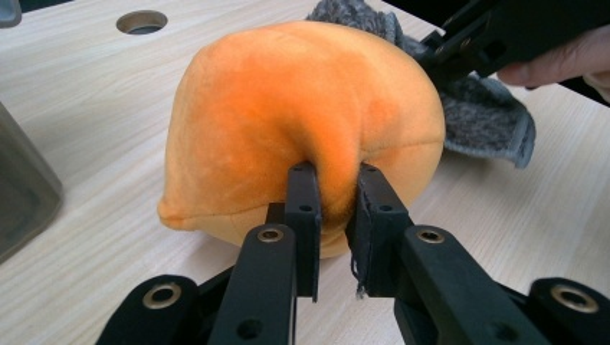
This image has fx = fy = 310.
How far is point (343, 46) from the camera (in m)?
0.093
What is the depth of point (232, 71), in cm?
9.5
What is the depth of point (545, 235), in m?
0.204
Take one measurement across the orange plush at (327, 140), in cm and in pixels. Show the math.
Physical size ~ 10.1 cm
Edges: (171, 117), (439, 157)
Size in pixels = sqrt((439 - 171)**2 + (157 - 117)**2) = 271 px
